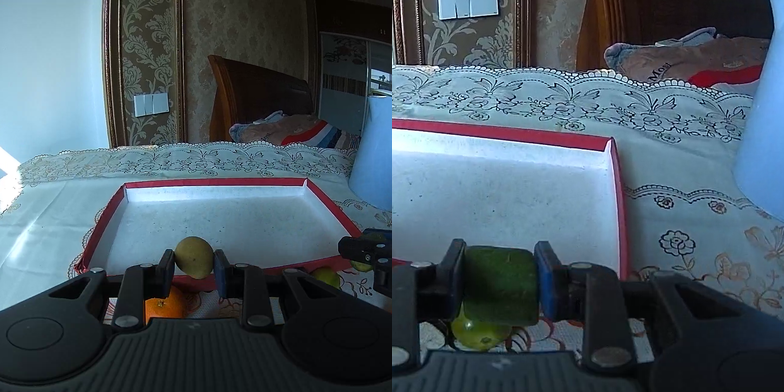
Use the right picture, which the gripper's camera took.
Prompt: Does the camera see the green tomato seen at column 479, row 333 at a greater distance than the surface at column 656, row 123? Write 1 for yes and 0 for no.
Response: 0

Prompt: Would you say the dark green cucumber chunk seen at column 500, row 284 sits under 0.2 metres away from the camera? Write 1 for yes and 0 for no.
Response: 1

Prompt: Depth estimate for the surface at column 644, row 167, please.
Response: 0.395 metres.

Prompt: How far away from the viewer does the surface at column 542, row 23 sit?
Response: 1.121 metres.

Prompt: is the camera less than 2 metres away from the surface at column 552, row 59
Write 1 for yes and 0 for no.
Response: 1

